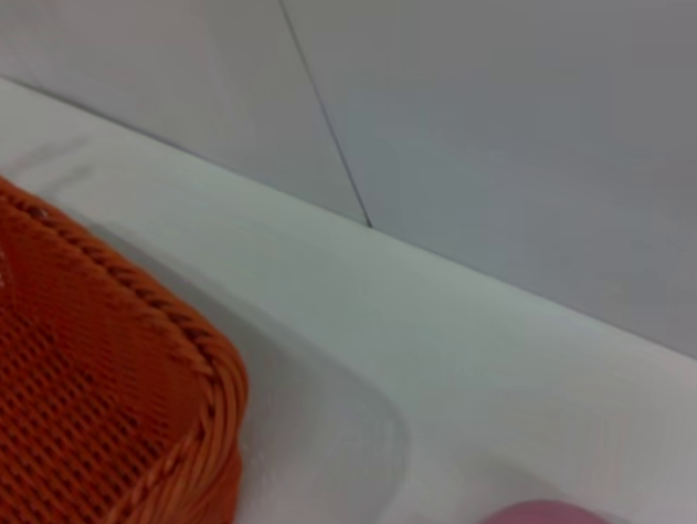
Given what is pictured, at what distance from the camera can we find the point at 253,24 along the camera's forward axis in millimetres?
313

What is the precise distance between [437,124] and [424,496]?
0.151 metres

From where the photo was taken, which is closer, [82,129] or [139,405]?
[139,405]

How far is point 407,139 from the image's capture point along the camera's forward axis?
0.296 meters

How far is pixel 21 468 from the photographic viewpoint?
12.30 inches

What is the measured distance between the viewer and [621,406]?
272 mm

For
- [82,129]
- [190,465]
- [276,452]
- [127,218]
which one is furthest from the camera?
[82,129]

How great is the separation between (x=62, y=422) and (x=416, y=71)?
0.767ft

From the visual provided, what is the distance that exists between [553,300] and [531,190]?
0.068 metres

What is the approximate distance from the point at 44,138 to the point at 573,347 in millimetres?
461

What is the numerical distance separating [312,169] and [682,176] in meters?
0.209

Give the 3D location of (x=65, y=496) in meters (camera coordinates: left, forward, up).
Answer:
(0.125, 0.299, -0.104)

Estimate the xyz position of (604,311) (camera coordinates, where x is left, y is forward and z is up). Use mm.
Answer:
(-111, 291, -21)

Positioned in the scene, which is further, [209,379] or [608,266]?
[608,266]

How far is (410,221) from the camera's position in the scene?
0.346 meters

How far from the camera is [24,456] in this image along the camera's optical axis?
31.7 cm

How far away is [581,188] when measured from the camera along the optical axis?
24.6cm

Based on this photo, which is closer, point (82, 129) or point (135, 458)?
point (135, 458)

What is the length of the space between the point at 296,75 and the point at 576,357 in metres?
0.182

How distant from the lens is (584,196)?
0.813 ft

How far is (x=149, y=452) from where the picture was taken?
308 millimetres

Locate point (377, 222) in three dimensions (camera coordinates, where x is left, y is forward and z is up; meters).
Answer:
(-0.016, 0.370, 0.022)

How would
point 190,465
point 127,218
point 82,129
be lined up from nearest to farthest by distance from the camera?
point 190,465 < point 127,218 < point 82,129
